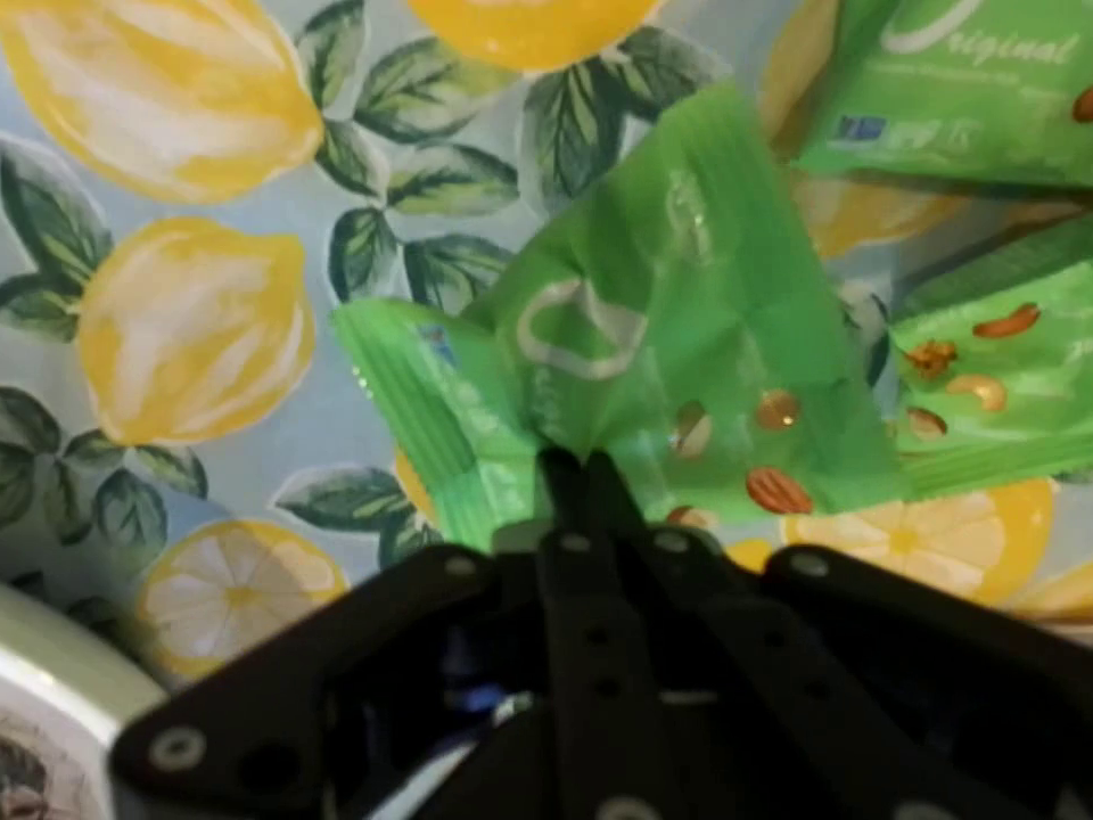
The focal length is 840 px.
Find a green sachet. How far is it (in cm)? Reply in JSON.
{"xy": [1025, 331], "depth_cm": 19.8}
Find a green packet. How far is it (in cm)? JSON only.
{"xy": [979, 89], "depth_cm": 18.5}
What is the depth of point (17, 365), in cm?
27.2
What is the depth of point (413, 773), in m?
0.11
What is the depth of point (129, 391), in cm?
27.0
